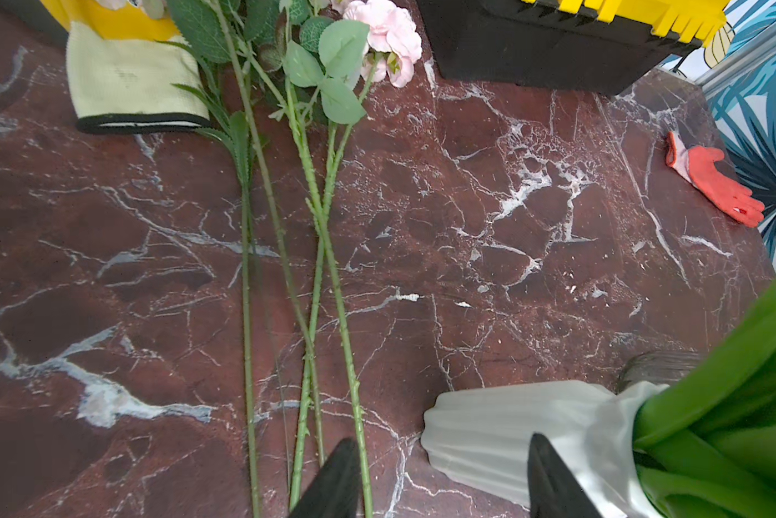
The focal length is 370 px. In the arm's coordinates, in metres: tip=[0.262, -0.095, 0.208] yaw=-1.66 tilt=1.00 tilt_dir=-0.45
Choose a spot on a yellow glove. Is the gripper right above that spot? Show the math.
Yellow glove: pixel (129, 74)
Spot straight below the gripper: (303, 434)
Gap right in the image ≈ -0.152 m
Gap up in the image ≈ 0.214 m
Image right, in the arm's axes = (cos(yaw), sin(yaw)) = (cos(-1.66), sin(-1.66)) = (-0.089, -0.996)
Image up, in the arm's axes = (-sin(yaw), cos(yaw)) = (0.996, -0.089)
Move = gap right × image right + gap up × image up = -0.152 × (-0.089, -0.996) + 0.214 × (0.996, -0.089) = (0.227, 0.132) m
Target = tip + move = (0.262, -0.095) + (0.227, 0.132) = (0.489, 0.037) m
Length of the move = √(0.227² + 0.132²) = 0.263 m
Lined up (within 0.02 m)? 0.263 ≥ 0.02, so no
